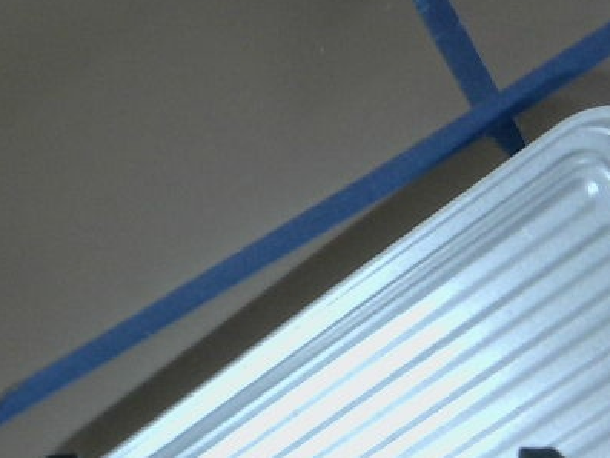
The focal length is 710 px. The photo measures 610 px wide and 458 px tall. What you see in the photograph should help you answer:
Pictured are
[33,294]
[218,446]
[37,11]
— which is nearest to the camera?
[37,11]

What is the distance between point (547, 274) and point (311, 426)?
0.098 metres

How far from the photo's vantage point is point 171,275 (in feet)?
0.792

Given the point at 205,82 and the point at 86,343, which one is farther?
the point at 86,343

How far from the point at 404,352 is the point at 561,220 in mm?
69

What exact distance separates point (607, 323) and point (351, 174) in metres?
0.106

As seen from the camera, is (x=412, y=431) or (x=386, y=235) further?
(x=412, y=431)

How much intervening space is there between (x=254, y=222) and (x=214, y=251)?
0.056 ft

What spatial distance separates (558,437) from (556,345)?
0.037 metres

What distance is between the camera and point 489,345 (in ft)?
0.847

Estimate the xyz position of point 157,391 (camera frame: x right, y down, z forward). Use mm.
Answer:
(-53, 58, 254)

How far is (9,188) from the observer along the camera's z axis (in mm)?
228

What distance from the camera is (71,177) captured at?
229mm

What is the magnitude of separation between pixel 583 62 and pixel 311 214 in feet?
0.324

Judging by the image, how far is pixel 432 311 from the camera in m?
0.253

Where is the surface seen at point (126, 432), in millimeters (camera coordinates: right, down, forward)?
(-65, 74, 258)

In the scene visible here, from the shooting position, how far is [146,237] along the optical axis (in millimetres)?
237

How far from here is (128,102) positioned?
8.82 inches

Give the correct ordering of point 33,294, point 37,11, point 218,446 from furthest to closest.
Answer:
point 218,446 → point 33,294 → point 37,11

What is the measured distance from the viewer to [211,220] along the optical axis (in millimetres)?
237

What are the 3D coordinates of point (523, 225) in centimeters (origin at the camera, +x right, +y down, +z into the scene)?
(7.3, -0.1, 24.7)

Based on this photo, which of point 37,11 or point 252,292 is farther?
point 252,292

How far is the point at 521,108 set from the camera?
237mm
